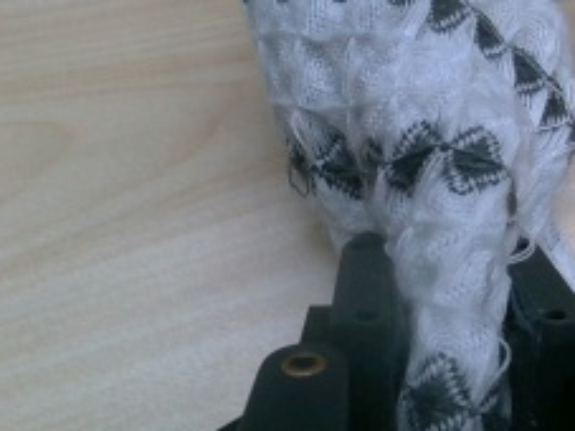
Q1. How far away from the viewer does the cloth at column 416, row 130 sit in centimetres?
A1. 8

Q2. How far away from the viewer does the spot at pixel column 444, row 308 sit in centimetres?
A2. 7

Q3. How far away from the viewer does the spot at pixel column 168, row 209 sit in centimetres?
A3. 14

Q4. How far away from the viewer does the spot at pixel column 419, row 171 sit in centimetres?
A4. 8

Q5. How far away from the viewer does the spot at pixel column 462, row 181 sit in centimetres?
A5. 8

Q6. How far away from the viewer does the spot at pixel column 320, row 135 sit in centimetres?
A6. 9

Q7. Along the viewing direction, how far away is the spot at pixel column 431, row 176 in centimetres?
A7. 8

